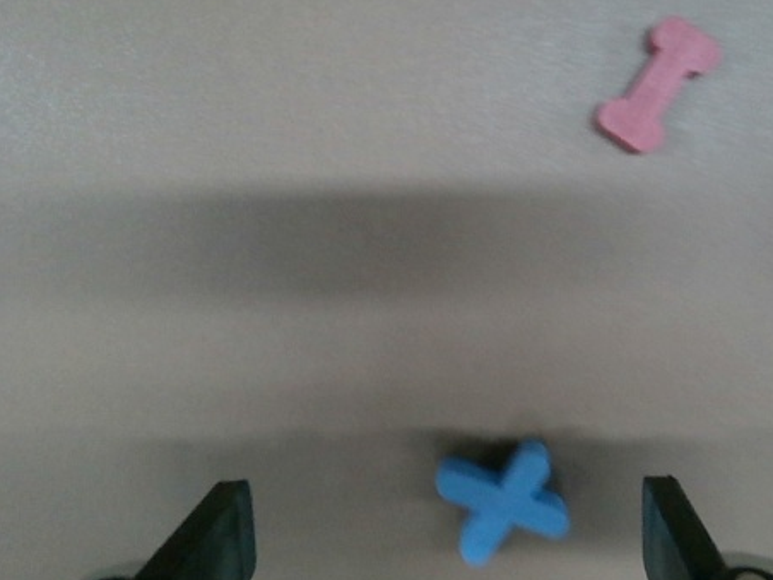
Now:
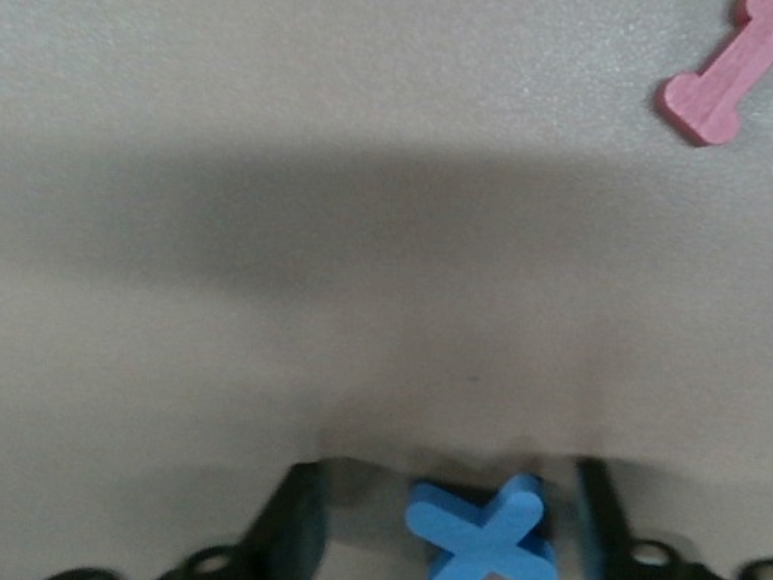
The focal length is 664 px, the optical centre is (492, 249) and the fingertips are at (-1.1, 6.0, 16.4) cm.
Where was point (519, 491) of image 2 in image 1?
[527, 454]
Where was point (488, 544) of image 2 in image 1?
[506, 502]
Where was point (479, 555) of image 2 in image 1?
[500, 511]
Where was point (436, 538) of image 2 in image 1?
[462, 500]
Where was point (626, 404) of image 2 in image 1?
[608, 372]
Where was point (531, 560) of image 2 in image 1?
[544, 511]
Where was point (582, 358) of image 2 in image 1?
[565, 339]
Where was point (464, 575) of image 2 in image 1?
[490, 530]
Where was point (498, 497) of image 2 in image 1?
[509, 461]
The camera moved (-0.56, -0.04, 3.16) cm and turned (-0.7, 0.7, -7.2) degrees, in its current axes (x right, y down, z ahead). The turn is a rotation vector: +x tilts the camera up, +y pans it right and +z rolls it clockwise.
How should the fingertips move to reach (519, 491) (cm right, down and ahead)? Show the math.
Match in image 1: (527, 454)
Lens distortion: small
Corrected for the turn = (527, 454) rotated by (0.7, -0.7, 7.2) degrees = (493, 447)
Shift in y = 447 - 491 = -44 px
Pixels from centre = 447 - 249 = 198 px
Depth = (focal length × move down - pixels from centre × move ahead) / shift = (664 × (-0.04) - 198 × 3.16) / (-44) = (-26.56 - 625.68) / (-44) = -652.24 / (-44) = 14.8 cm
Right of the camera = (x - centre x) × depth / focal length = (519 - 492) × 14.8 / 664 = 0.6 cm
Down from the camera = (y - centre y) × depth / focal length = (491 - 249) × 14.8 / 664 = 5.4 cm
From the fingertips = (right, down, depth) - fingertips = (0.6, 5.4, 14.8) - (-1.1, 6.0, 16.4) = (1.7, -0.6, -1.6) cm
Between the fingers? yes
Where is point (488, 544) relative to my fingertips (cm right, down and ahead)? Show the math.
Match in image 1: (506, 502)
Lens distortion: small
Corrected for the turn = (506, 502) rotated by (0.7, -0.7, 7.2) degrees = (467, 492)
Shift in y = 492 - 544 = -52 px
Pixels from centre = 492 - 249 = 243 px
Depth = (focal length × move down - pixels from centre × move ahead) / shift = (664 × (-0.04) - 243 × 3.16) / (-52) = (-26.56 - 767.88) / (-52) = -794.44 / (-52) = 15.3 cm
Right of the camera = (x - centre x) × depth / focal length = (488 - 492) × 15.3 / 664 = -0.1 cm
Down from the camera = (y - centre y) × depth / focal length = (544 - 249) × 15.3 / 664 = 6.8 cm
From the fingertips = (right, down, depth) - fingertips = (-0.1, 6.8, 15.3) - (-1.1, 6.0, 16.4) = (1.0, 0.8, -1.1) cm
Between the fingers? yes
